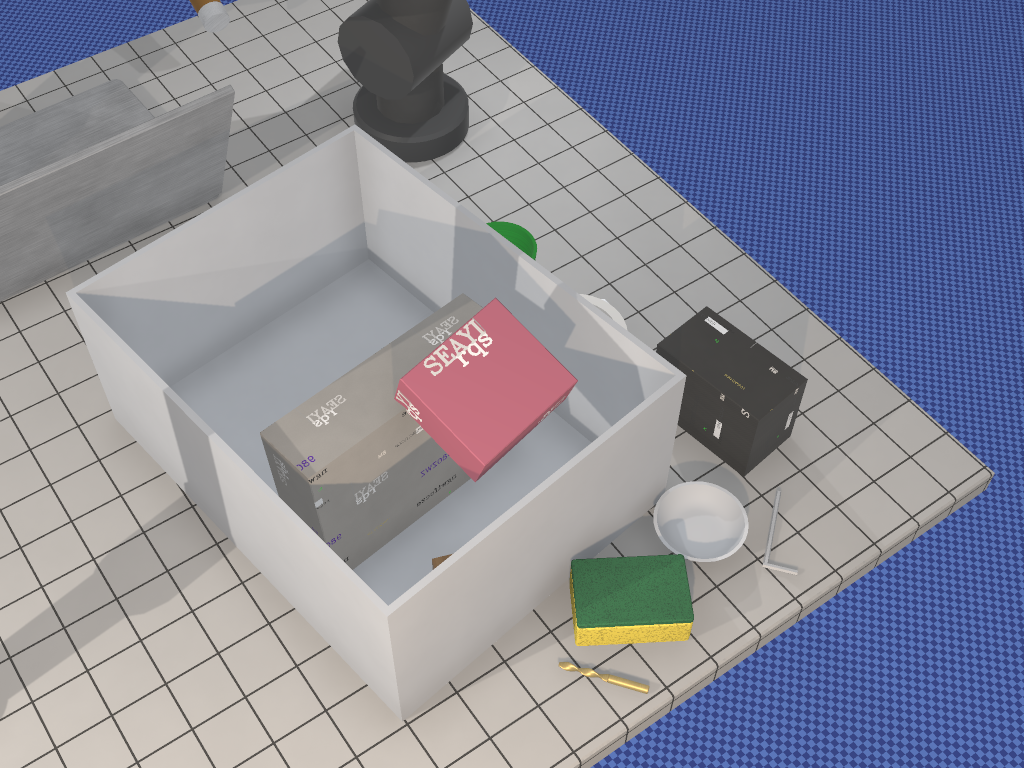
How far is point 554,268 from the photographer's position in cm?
128.4

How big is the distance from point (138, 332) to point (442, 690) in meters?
0.406

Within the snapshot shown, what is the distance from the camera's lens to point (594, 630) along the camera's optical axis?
3.299 ft

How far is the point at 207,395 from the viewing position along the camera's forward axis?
117.8 cm

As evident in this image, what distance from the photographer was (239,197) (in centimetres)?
110.1

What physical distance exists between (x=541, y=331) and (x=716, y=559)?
0.242 metres

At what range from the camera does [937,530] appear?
1924 mm

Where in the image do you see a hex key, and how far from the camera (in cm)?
[770,539], 108.6 cm

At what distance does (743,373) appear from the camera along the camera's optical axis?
1.094 meters

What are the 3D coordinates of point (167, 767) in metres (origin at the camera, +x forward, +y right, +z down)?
(0.963, -0.259, 0.288)

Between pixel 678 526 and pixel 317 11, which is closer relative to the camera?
pixel 678 526

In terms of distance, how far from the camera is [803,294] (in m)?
2.218

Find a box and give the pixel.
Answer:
[484,389]

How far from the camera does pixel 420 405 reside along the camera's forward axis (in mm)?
956

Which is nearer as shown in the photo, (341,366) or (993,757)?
(341,366)

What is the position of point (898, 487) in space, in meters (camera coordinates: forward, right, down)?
(1.124, 0.339, 0.091)

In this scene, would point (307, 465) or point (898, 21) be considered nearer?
point (307, 465)

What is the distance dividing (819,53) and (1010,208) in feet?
1.752

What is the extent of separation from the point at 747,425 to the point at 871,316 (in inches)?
46.97
